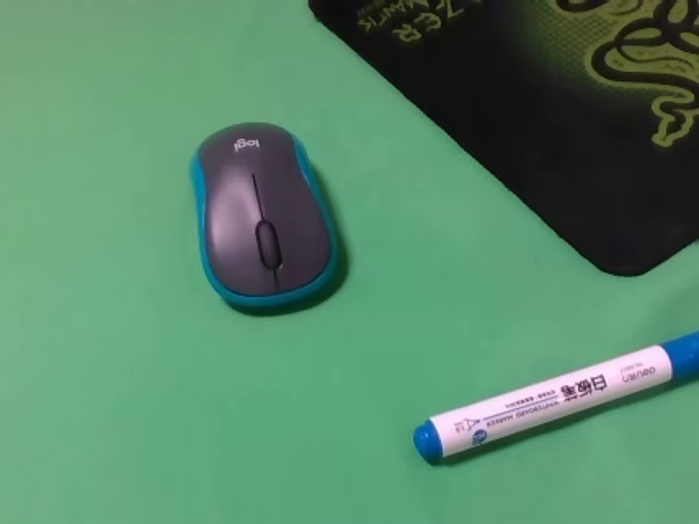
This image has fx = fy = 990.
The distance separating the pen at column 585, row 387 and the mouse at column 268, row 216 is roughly 0.15 m.
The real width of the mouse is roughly 0.06 m.
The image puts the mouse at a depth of 0.43 m.
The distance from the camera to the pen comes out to 0.40 m.
